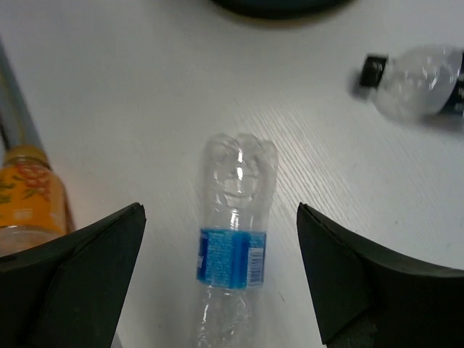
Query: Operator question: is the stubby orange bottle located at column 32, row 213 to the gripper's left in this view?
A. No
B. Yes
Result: B
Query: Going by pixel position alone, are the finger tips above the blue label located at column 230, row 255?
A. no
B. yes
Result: B
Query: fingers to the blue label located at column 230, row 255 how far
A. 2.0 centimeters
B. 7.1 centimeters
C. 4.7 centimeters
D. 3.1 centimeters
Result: B
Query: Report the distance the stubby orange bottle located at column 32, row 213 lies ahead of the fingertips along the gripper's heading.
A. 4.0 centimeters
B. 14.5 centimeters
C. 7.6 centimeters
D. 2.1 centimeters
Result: A
